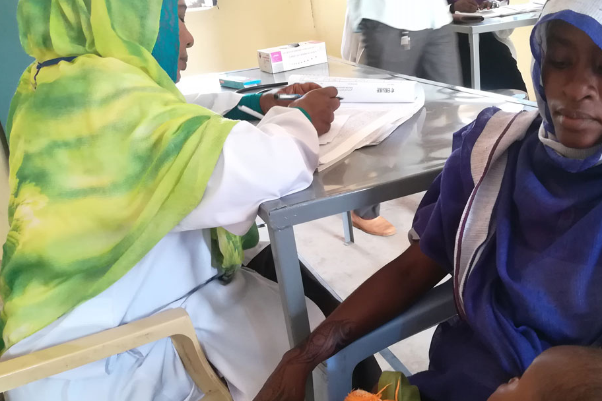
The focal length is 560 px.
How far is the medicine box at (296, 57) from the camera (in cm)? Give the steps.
Opposite edges: (258, 63), (326, 50)
Physical size: about 25.8 cm
Size in the image = sqrt((326 - 258)^2 + (63 - 50)^2) = 69 px
Distance = focal length * physical size / size in the image = 560 * 25.8 / 69 = 209.4 cm
